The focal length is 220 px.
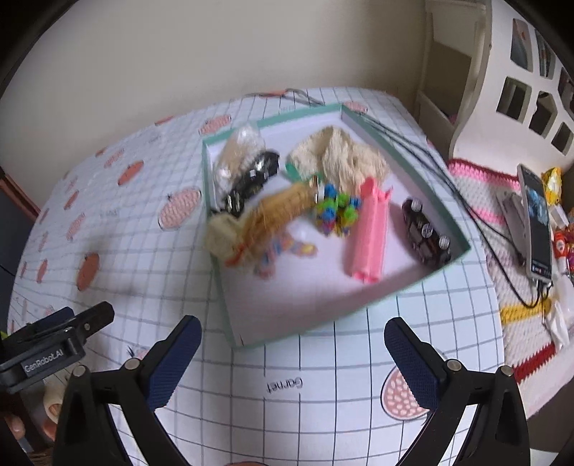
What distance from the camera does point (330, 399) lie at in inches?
5.87

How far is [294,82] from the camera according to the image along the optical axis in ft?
1.373

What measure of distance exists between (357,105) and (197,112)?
365mm

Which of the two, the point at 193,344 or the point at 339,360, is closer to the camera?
the point at 193,344

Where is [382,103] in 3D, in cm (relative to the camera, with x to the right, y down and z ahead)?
(18.9, -30.6, 34.7)

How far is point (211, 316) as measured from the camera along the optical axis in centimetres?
19.4

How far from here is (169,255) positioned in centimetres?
23.3

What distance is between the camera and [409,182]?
0.226m

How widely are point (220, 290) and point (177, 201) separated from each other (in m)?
0.171

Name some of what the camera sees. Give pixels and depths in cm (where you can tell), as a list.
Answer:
- dark toy car (426, 236): 17.2 cm
- shallow green-rimmed box (357, 305)
- pink hair roller (369, 233): 18.2 cm
- black clip (250, 179): 22.7 cm
- clear bag (240, 151)

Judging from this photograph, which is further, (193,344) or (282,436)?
(282,436)

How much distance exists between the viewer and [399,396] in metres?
0.140

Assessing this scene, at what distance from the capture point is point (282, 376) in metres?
0.163

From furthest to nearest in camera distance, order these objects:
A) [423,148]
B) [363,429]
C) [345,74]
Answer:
1. [345,74]
2. [423,148]
3. [363,429]

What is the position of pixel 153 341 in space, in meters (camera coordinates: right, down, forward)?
(-0.145, 0.093, 0.186)

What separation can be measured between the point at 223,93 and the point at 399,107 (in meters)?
0.421

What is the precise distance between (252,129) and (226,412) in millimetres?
305

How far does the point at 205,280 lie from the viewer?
8.35 inches
